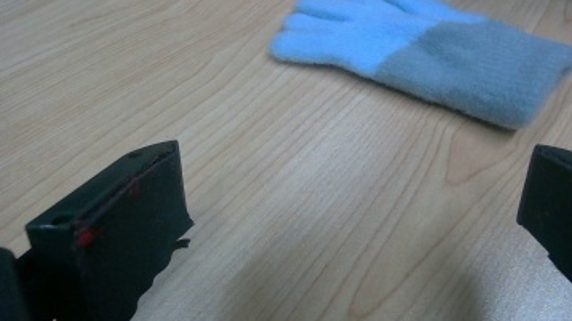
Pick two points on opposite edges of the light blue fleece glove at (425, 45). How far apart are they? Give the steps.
Real span: about 13.1 cm
Edge pixels: (295, 7), (554, 84)
Span in pixels = sqrt((554 - 295)^2 + (84 - 7)^2) = 270 px
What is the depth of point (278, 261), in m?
0.114
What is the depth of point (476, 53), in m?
0.149
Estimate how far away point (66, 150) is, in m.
0.147
